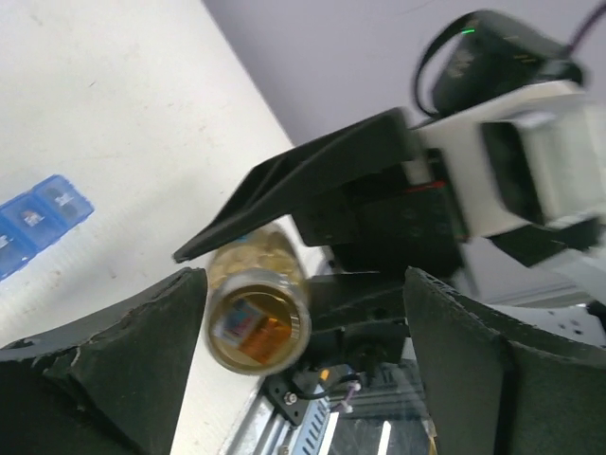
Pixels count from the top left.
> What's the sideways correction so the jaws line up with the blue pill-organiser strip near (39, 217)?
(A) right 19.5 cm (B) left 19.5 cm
B
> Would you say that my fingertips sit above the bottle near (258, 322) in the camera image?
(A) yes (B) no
A
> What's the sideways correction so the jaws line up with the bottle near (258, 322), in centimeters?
Left 1.7 cm
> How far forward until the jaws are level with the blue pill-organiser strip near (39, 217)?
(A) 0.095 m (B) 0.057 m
A
